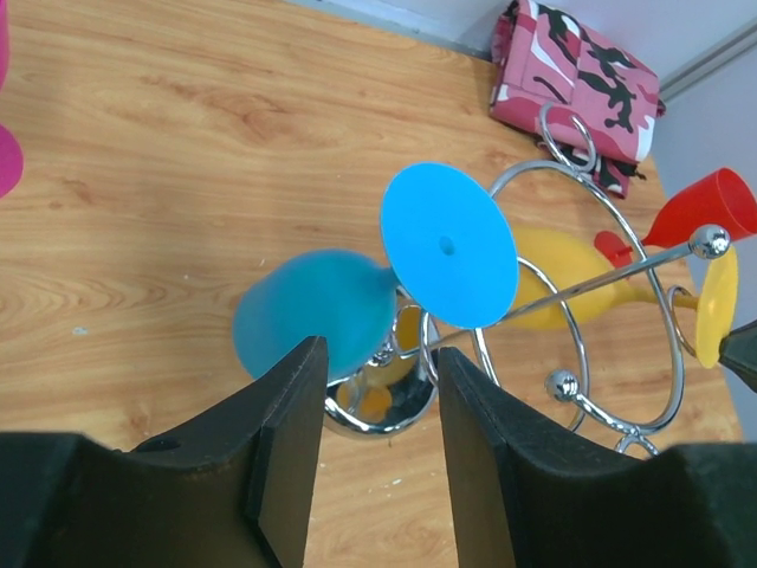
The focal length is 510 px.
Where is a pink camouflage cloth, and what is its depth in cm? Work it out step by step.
Position in the image: (563, 65)
Edges: (493, 41), (651, 144)
Span in the image = sqrt((651 - 493)**2 + (144 - 41)**2) = 189 px
True span ~ 25.0 cm
Depth = focal length * true span / span in the image = 510 * 25.0 / 189 = 67.5 cm
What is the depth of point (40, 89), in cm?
38.4
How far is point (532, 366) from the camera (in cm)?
55.6
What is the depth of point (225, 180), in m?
0.439
